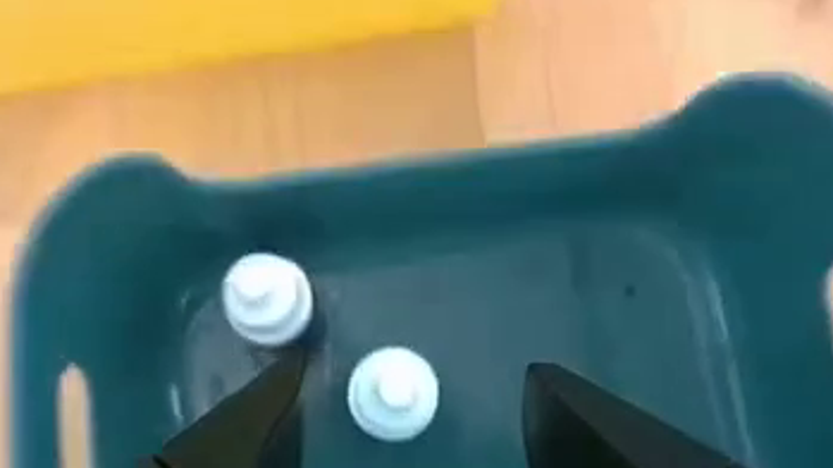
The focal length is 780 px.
Relative to the gripper's fingertips, the grey-blue bin at [764, 182] is positioned 7.4 cm right, 1.8 cm up and 5.4 cm forward.
